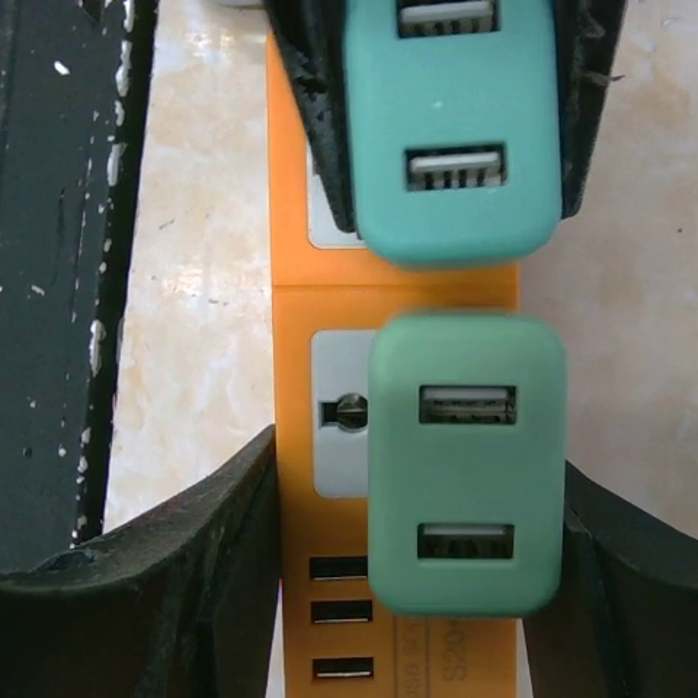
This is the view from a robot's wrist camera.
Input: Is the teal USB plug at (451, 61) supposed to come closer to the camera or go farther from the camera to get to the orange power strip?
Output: farther
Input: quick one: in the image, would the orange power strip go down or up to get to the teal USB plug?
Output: up
